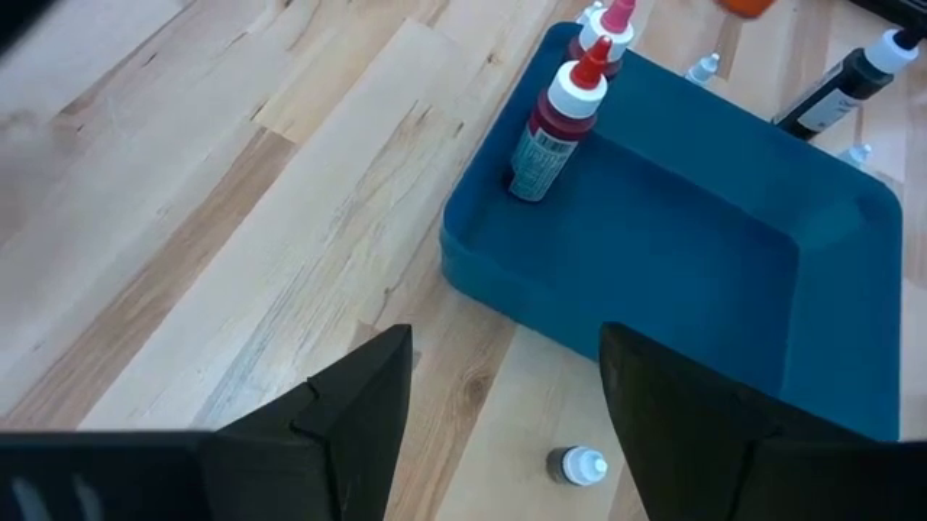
- Looking at the image, is the small dark bottle at (x=871, y=65) situated on the gripper's left or right?
1. right 2. left
- 1
- Estimate the left/right move needed to align the gripper with the cap at (x=584, y=460).
1. right 4.6 centimeters 2. left 4.6 centimeters
- 1
- Compute the distance from the fingertips to the red bottle at (x=561, y=120).
1. 17.7 centimeters 2. 33.7 centimeters
- 1
- Quick one: depth of the cap at (x=584, y=460)?
1. 9.5 centimeters 2. 22.5 centimeters 3. 14.6 centimeters
- 2
- How far should I advance the hand so its fingertips are level with the small dark bottle at (x=871, y=65)?
1. 26.5 centimeters 2. 12.3 centimeters
- 1
- In the wrist camera, up or down from the end effector centerline, how far is the cap at (x=584, y=460)?
1. down 11.0 centimeters 2. up 11.0 centimeters
- 1
